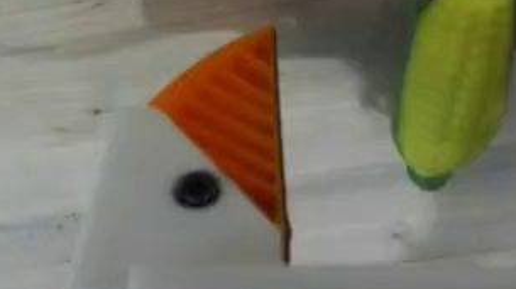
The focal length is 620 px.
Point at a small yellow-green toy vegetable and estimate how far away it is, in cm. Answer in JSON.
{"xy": [452, 103], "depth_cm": 19.1}
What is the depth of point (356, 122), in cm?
23.4
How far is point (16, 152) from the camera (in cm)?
24.4
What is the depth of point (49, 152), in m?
0.244
